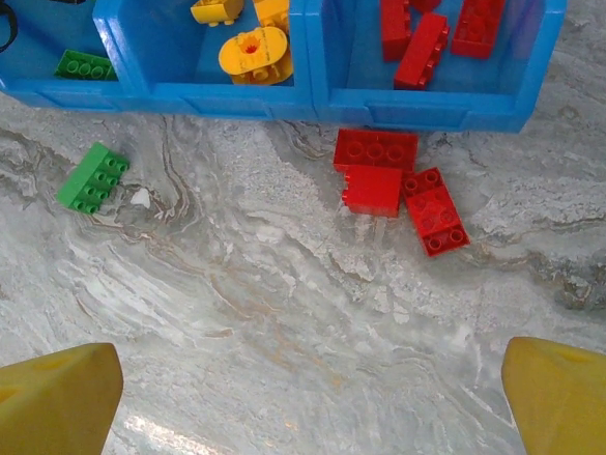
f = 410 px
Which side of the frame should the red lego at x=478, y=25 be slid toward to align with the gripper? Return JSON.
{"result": "left"}

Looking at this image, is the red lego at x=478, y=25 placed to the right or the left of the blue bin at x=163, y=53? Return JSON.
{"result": "right"}

